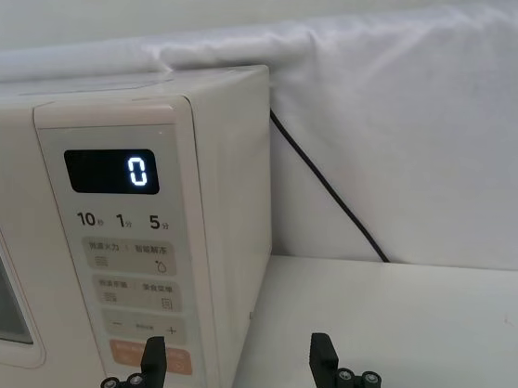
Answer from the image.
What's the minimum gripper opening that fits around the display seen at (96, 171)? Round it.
I'd say 0.02 m.
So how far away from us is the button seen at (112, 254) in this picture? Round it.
Maybe 0.21 m.
